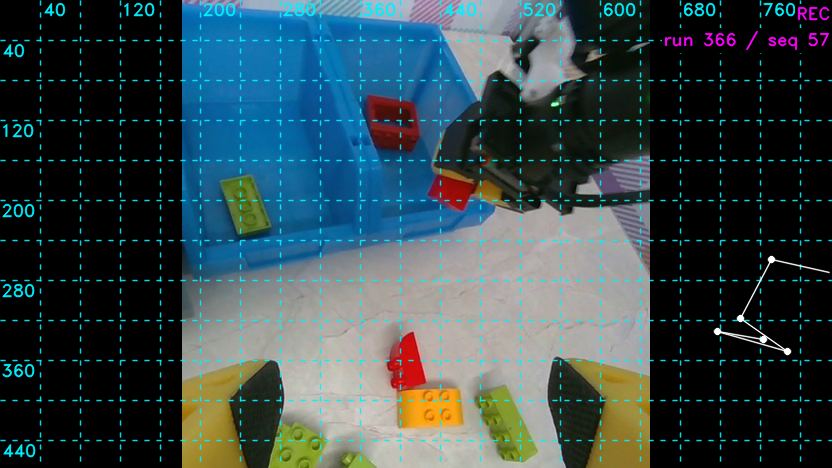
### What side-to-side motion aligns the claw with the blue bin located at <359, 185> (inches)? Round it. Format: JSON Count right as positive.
{"right_in": -2}

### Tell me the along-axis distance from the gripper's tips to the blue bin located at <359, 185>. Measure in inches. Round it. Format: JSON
{"estimate_in": 10}

